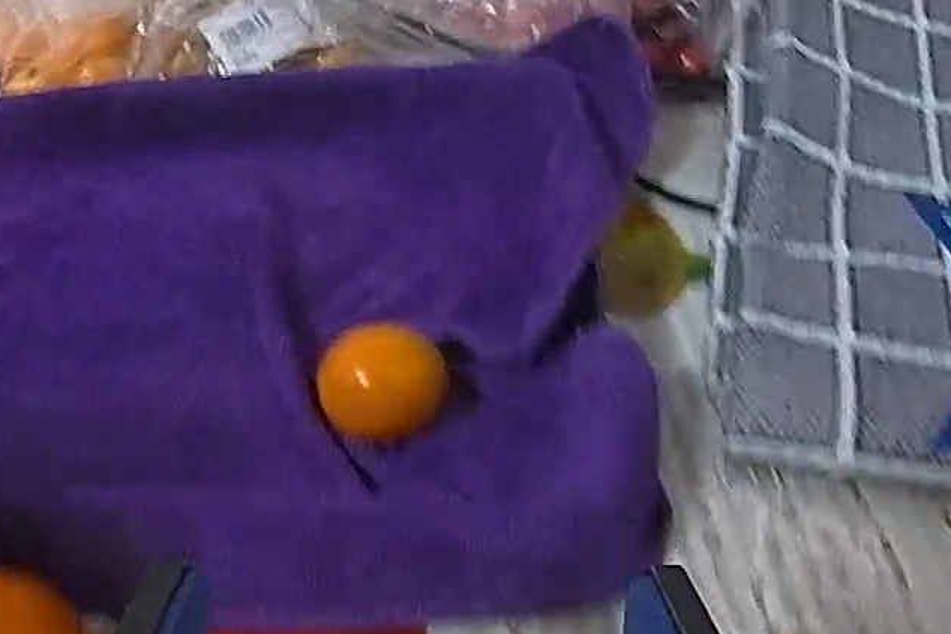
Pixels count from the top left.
- Is the 9 cm opening of the gripper too small for the orange located at <378, 379>? True or false?
- False
- Compared with the purple towel located at <111, 285>, is the orange located at <378, 379> further right or left in the photo?
- Right
